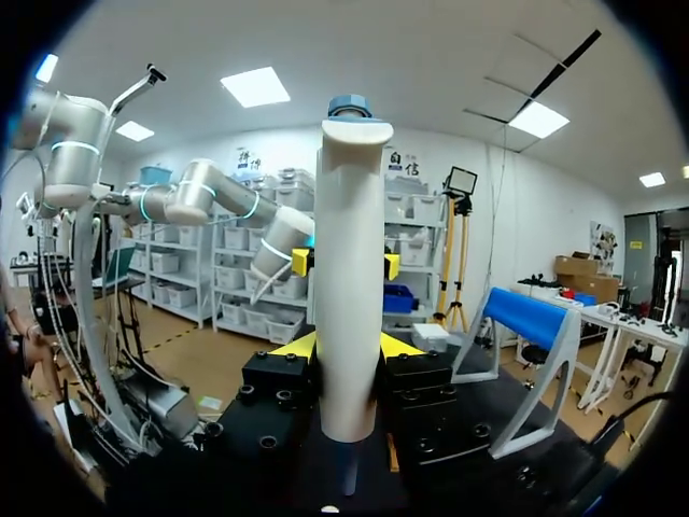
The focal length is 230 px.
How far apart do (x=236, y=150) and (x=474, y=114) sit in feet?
10.06

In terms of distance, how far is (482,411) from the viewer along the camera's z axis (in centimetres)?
34.3

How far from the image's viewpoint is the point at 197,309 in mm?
2385

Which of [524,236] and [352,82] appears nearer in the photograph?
[352,82]

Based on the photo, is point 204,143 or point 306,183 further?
point 204,143

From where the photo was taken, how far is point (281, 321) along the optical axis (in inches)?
85.57

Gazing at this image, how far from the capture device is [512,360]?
1.80 meters

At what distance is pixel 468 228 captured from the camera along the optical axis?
2.46 metres

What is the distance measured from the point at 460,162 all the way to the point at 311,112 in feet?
6.30

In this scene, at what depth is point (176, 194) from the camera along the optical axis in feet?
1.56

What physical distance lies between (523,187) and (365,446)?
11.225 ft

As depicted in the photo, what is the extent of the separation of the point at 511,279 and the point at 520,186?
4.209 feet

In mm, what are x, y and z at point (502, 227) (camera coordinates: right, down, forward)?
(1958, -309, 2428)

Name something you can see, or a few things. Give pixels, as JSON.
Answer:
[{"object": "blue plunger cap", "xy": [350, 105]}]

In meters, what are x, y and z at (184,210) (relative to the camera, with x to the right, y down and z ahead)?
(-0.438, -0.110, 0.482)

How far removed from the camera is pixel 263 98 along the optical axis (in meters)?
1.92

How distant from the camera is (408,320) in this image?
238.4cm

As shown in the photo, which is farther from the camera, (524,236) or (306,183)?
(524,236)
